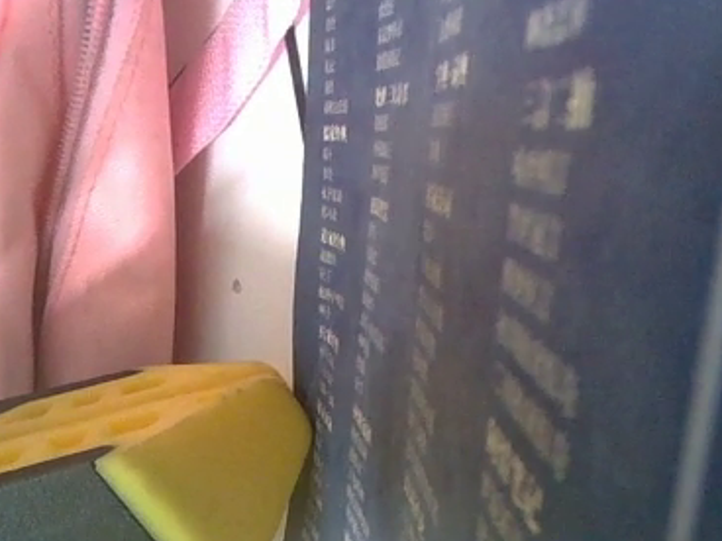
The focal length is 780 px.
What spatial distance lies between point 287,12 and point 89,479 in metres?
0.10

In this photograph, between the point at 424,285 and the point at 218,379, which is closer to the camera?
the point at 424,285

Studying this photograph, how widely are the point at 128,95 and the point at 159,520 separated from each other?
0.10 metres

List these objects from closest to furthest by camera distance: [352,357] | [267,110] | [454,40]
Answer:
[454,40] < [352,357] < [267,110]

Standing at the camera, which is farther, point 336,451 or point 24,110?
point 24,110

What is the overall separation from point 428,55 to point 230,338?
0.318 feet

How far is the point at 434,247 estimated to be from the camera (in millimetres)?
106

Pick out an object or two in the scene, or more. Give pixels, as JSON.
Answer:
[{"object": "book", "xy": [554, 340]}]

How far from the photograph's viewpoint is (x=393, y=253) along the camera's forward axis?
0.380 feet

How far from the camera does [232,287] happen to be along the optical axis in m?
0.18

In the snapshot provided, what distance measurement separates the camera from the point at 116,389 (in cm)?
15.1

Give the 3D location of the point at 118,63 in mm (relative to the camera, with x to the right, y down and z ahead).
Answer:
(-52, -44, 166)

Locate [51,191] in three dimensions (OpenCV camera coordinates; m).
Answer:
(-0.073, -0.019, 0.179)

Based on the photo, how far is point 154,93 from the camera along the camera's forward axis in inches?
6.77

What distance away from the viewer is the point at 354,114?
0.414ft

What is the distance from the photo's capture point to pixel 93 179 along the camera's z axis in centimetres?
17.4

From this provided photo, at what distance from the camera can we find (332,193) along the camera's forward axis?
0.13 metres

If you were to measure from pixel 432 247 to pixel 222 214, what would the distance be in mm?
89
